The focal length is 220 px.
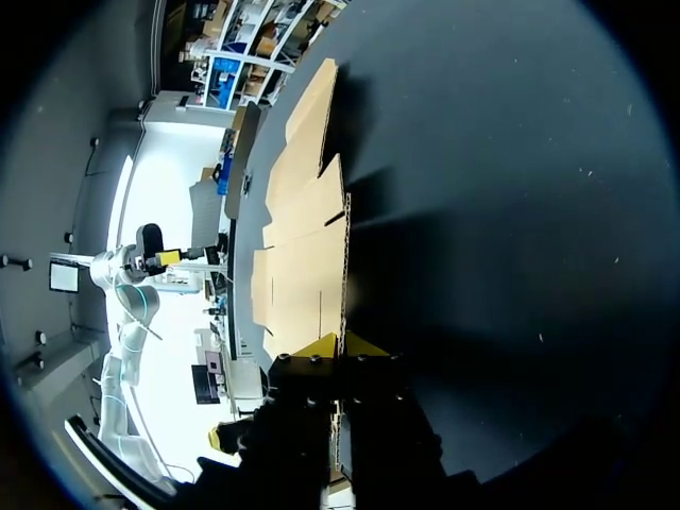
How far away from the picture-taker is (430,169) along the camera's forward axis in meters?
0.110

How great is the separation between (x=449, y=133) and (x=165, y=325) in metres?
3.790

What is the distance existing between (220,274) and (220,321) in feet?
2.347

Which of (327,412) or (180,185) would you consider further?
(180,185)

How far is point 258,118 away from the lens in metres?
1.976

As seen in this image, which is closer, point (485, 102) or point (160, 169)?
point (485, 102)

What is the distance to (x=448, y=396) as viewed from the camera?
87mm

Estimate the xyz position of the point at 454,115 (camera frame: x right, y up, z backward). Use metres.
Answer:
(0.062, 0.077, -0.094)

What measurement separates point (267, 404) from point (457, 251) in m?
0.102

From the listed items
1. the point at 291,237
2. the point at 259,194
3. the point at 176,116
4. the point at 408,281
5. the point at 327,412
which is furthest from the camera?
the point at 176,116

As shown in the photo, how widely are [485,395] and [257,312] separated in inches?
14.99

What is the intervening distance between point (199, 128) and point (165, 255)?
3738 millimetres

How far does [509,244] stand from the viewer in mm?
74

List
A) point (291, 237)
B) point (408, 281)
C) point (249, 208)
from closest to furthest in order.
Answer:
point (408, 281), point (291, 237), point (249, 208)

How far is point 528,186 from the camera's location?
6.5 centimetres

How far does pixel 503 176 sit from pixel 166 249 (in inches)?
144.96

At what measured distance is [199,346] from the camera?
2.701 meters

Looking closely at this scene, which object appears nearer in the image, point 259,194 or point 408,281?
point 408,281

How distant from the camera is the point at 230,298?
1322 mm

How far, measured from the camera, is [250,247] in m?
0.527

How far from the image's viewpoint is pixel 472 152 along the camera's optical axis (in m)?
0.088

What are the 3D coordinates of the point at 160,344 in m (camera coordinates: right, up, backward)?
(-2.773, -1.368, -2.380)

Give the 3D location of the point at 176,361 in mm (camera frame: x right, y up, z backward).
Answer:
(-2561, -1648, -2473)
